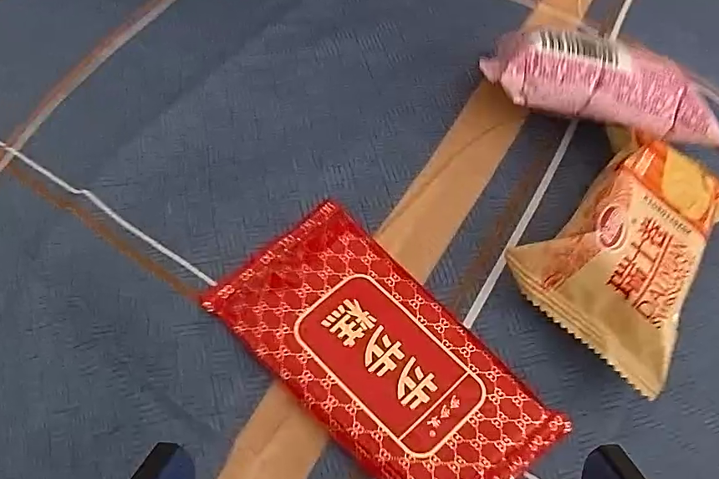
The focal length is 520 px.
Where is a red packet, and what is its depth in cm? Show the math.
Position in the image: (379, 362)
Edges: (323, 423), (445, 308)
Apparent size = sqrt((445 - 323)^2 + (423 - 308)^2) = 168 px
Actual size: about 5.3 cm
Distance = focal length * actual size / apparent size = 520 * 5.3 / 168 = 16.4 cm
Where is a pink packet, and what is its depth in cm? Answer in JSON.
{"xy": [556, 71], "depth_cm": 16.7}
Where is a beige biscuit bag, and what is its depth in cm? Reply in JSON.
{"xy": [617, 272], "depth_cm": 14.5}
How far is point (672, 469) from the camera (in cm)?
15.5
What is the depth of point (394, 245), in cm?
18.3
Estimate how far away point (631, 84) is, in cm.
16.5
